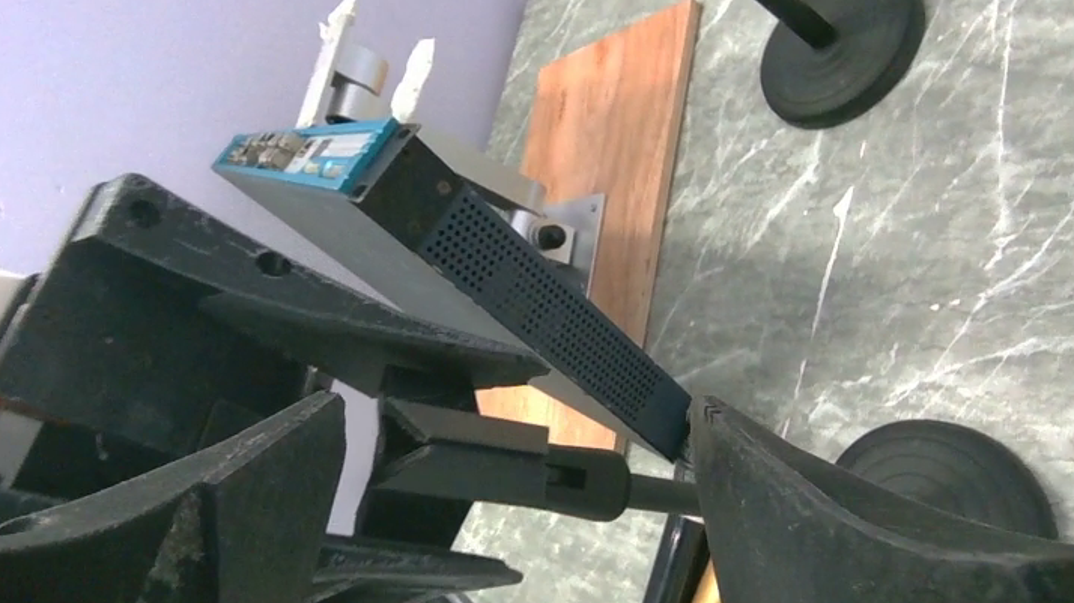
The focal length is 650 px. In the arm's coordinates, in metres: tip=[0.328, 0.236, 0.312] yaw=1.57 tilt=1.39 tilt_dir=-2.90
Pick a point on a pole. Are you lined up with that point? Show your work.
Pole: pixel (552, 483)
Where the gripper would land if it went straight down: (1001, 501)
Offset right in the picture ≈ -0.018 m
Offset up in the picture ≈ -0.013 m (as if seen from straight overhead; perspective puts the point's pixel above the landing spot)
Picture right, in the arm's axes = (cos(yaw), sin(yaw)) = (cos(1.57), sin(1.57)) = (0.001, 1.000)
Picture up, in the arm's axes = (-sin(yaw), cos(yaw)) = (-1.000, 0.001)
Move = offset right × picture right + offset up × picture up = -0.018 × (0.001, 1.000) + (-0.013) × (-1.000, 0.001) = (0.013, -0.018) m
Target = tip + move = (0.328, 0.236) + (0.013, -0.018) = (0.341, 0.218) m
Distance to move = √(0.013² + (-0.018)²) = 0.022 m
Lined up (within 0.02 m)? 0.022 ≥ 0.02, so no
